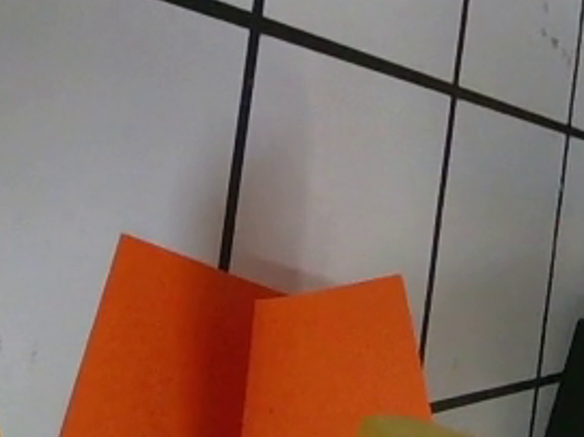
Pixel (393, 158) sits 25cm from the camera.
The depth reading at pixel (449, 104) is 27cm.
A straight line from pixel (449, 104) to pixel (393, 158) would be 4cm long.
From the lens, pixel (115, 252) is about 17cm away.
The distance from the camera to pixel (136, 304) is 17cm.
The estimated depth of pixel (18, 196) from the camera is 15cm.
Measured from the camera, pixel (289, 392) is 19cm away.
